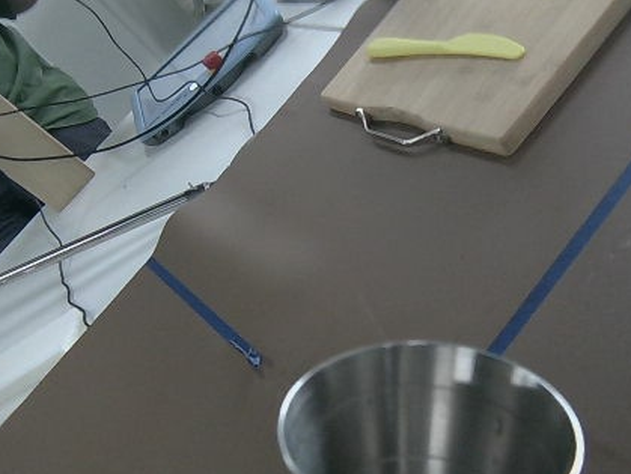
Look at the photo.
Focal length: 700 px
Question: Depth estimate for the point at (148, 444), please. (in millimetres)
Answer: 509

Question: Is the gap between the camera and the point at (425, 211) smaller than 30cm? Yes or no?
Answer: No.

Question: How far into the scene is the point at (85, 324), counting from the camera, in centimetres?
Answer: 90.7

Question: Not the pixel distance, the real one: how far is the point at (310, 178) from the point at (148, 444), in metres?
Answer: 0.247

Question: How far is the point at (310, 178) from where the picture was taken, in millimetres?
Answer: 596

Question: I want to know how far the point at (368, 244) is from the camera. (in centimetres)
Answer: 49.5

